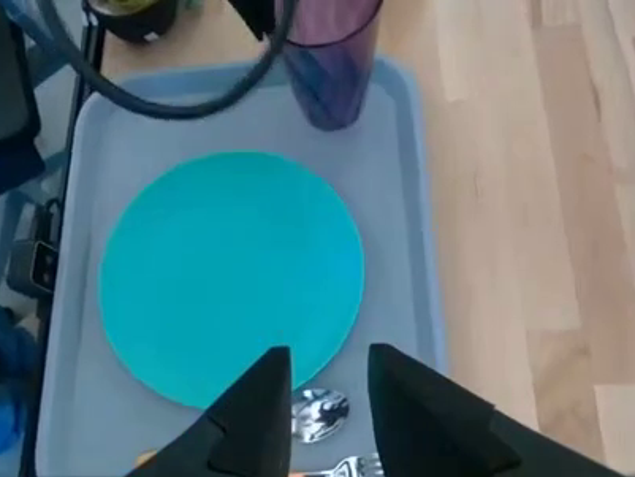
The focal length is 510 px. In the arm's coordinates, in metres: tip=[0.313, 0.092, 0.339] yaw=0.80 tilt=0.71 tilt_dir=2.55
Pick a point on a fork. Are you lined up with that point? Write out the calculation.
Fork: pixel (355, 473)
Where the gripper would land if lowered vertically: (357, 442)
Gap right in the image ≈ -0.002 m
Gap up in the image ≈ -0.025 m
Image right, in the arm's axes = (cos(yaw), sin(yaw)) = (cos(0.80), sin(0.80)) = (0.697, 0.717)
Image up, in the arm's axes = (-sin(yaw), cos(yaw)) = (-0.717, 0.697)
Move = gap right × image right + gap up × image up = -0.002 × (0.697, 0.717) + (-0.025) × (-0.717, 0.697) = (0.017, -0.019) m
Target = tip + move = (0.313, 0.092) + (0.017, -0.019) = (0.330, 0.073) m
Length of the move = √(0.017² + (-0.019)²) = 0.025 m
Lined up (within 0.02 m)? 0.025 ≥ 0.02, so no
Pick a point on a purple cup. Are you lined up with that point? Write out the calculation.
Purple cup: pixel (327, 54)
Where the gripper would land if lowered vertically: (357, 442)
Gap right in the image ≈ -0.007 m
Gap up in the image ≈ 0.267 m
Image right, in the arm's axes = (cos(yaw), sin(yaw)) = (cos(0.80), sin(0.80)) = (0.697, 0.717)
Image up, in the arm's axes = (-sin(yaw), cos(yaw)) = (-0.717, 0.697)
Move = gap right × image right + gap up × image up = -0.007 × (0.697, 0.717) + 0.267 × (-0.717, 0.697) = (-0.196, 0.181) m
Target = tip + move = (0.313, 0.092) + (-0.196, 0.181) = (0.117, 0.273) m
Length of the move = √((-0.196)² + 0.181²) = 0.267 m
Lined up (within 0.02 m)? 0.267 ≥ 0.02, so no
